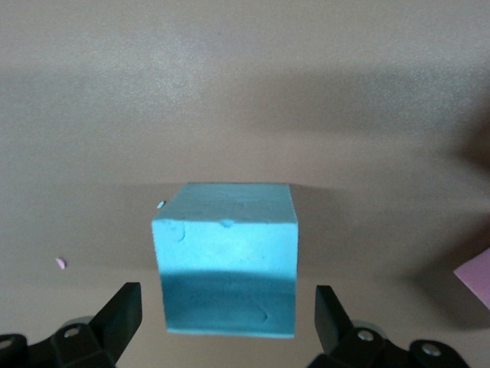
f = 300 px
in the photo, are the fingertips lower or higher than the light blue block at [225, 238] Lower
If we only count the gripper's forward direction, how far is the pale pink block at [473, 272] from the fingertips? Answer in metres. 0.013
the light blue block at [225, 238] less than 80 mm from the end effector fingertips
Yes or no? Yes
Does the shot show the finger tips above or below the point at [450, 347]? Above
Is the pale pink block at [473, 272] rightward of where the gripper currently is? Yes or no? Yes
